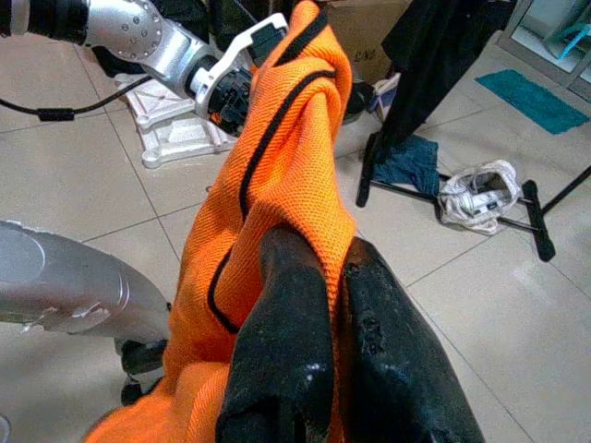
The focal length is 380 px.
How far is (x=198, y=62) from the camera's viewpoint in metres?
0.37

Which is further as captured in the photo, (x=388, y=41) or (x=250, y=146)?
(x=388, y=41)

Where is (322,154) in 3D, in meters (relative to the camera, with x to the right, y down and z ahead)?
(0.007, -0.018, 0.103)

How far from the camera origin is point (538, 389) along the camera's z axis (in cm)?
91.7

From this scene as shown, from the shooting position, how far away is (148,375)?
59.8cm

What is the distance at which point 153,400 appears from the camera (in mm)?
161

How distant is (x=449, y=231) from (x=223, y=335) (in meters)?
1.16

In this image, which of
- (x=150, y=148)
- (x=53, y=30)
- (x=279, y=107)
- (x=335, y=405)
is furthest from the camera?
(x=150, y=148)

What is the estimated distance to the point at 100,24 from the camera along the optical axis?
0.33m

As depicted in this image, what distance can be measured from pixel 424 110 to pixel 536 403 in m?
0.83

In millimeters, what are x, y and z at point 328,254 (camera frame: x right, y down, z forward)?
(7, 7, 78)

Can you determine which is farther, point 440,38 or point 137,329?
point 440,38

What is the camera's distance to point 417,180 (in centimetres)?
126.6

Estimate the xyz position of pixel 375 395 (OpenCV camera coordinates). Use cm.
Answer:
(1.2, 2.7, 5.8)

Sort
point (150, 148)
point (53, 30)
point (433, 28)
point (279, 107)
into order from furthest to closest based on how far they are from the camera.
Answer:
point (150, 148), point (433, 28), point (53, 30), point (279, 107)

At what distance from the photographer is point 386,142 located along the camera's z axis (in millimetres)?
1178

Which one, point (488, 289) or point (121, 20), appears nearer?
point (121, 20)

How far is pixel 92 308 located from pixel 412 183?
1.10m

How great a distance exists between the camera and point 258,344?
5.9 centimetres

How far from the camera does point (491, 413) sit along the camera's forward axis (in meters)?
0.88

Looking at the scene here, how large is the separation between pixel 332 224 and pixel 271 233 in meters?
0.02

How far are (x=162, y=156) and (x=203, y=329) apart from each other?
115.1 cm

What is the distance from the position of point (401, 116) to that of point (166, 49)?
2.887 ft
